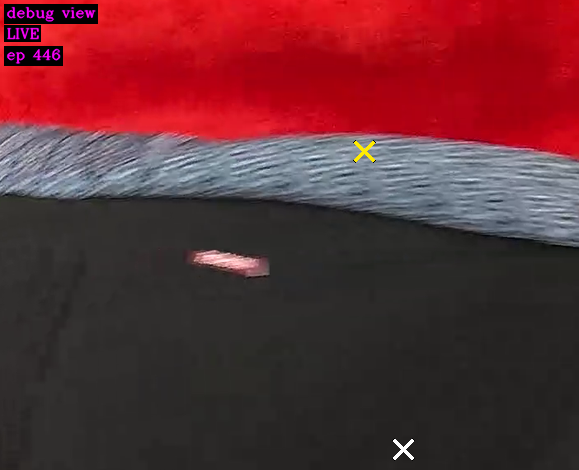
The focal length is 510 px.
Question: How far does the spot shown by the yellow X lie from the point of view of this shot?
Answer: about 0.172 m

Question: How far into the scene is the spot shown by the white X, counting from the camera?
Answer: about 0.143 m

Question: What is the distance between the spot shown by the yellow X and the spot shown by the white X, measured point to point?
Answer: about 0.097 m

